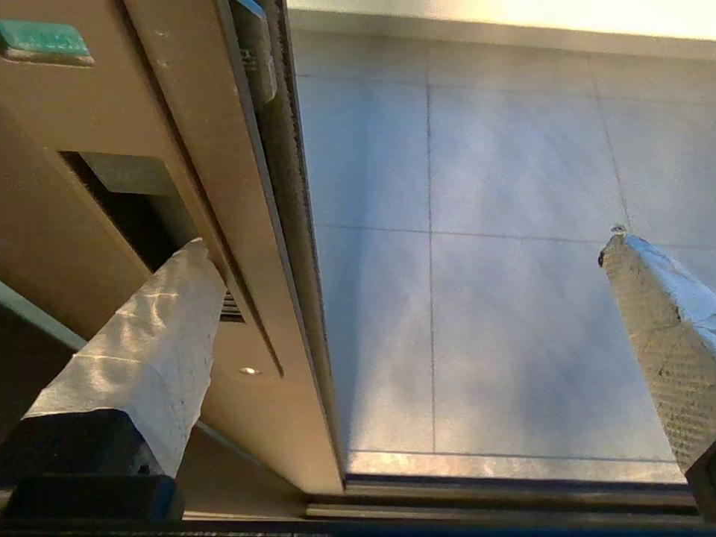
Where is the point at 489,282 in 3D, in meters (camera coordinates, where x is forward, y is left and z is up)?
(1.317, -0.361, -0.039)

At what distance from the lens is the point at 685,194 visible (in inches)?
57.54

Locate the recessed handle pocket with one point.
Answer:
[123,202]

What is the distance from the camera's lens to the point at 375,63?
1.672 meters

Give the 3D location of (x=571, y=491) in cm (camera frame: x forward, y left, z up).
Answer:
(106.9, -48.6, -50.7)

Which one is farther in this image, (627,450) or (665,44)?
(665,44)

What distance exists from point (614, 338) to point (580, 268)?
21.4cm

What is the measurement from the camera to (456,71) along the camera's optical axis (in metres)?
1.670

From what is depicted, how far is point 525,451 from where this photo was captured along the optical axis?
1.116m

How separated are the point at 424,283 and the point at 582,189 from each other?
604 millimetres

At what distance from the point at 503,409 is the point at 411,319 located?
0.316 meters

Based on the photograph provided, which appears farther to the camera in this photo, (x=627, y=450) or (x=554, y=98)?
(x=554, y=98)

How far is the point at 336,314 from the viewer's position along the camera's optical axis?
1.263 meters

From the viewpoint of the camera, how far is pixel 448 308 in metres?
1.281

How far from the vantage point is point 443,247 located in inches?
53.63

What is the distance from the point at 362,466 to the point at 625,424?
2.126ft

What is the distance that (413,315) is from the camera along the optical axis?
4.167ft

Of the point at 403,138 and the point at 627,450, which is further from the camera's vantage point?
the point at 403,138
